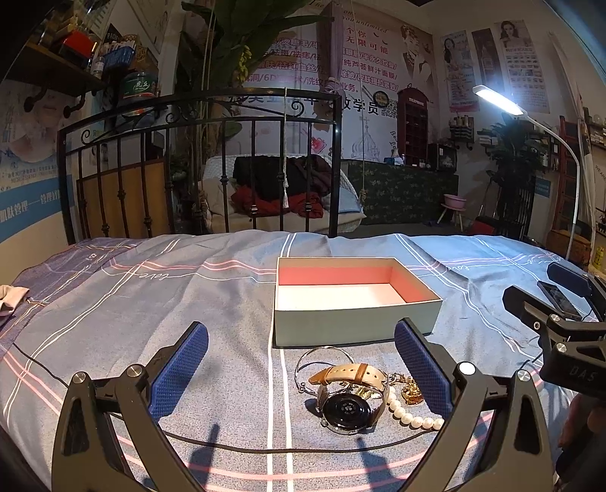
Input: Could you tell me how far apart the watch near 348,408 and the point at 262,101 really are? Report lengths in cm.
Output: 278.5 centimeters
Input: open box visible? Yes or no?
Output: Yes
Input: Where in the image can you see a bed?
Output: 151,287
